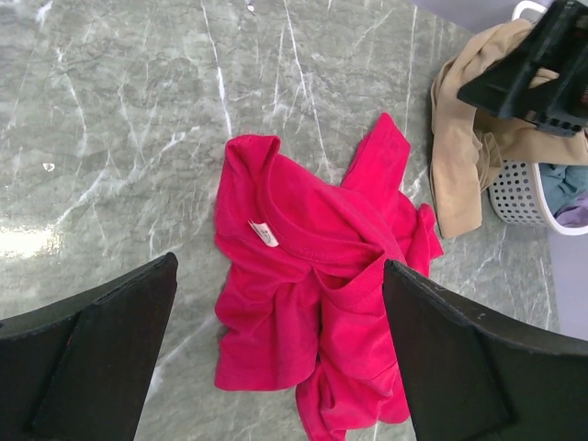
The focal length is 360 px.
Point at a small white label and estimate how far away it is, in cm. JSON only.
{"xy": [264, 233], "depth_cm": 31.4}
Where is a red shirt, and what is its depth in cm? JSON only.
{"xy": [312, 303], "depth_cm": 34.3}
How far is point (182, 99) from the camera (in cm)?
32.2
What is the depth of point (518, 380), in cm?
5.9
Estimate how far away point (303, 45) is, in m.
0.403
